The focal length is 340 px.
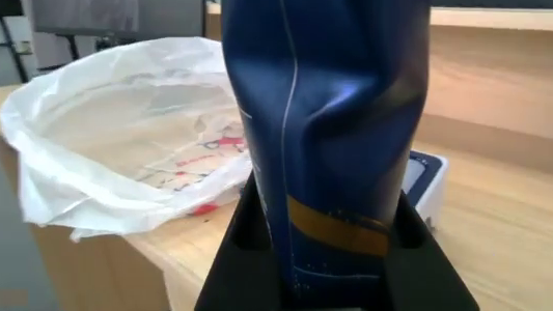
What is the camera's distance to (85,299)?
1.086 meters

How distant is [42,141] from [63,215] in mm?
107

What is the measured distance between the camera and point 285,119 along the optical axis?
0.054 m

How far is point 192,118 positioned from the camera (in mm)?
551

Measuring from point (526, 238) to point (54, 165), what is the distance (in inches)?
17.64

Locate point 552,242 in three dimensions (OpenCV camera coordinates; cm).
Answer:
(24.4, 7.7, 28.3)

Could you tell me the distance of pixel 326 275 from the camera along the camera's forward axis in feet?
0.221

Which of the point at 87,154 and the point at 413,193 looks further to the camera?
the point at 87,154

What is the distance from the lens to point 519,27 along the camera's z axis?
39.0cm

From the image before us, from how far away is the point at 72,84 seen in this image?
1.262 ft

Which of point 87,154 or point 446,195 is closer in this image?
point 446,195

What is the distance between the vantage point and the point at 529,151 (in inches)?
17.15

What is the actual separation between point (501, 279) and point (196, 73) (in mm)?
428

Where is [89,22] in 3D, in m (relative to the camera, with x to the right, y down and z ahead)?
(-0.474, -0.340, 0.883)

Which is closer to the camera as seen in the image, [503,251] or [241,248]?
[241,248]

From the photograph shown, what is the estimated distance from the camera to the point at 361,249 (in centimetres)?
6.5

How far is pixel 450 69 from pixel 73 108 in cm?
54.3

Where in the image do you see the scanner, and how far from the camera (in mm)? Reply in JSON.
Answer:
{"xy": [424, 181], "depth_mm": 258}

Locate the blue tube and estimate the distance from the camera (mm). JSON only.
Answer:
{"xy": [324, 119], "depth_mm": 51}
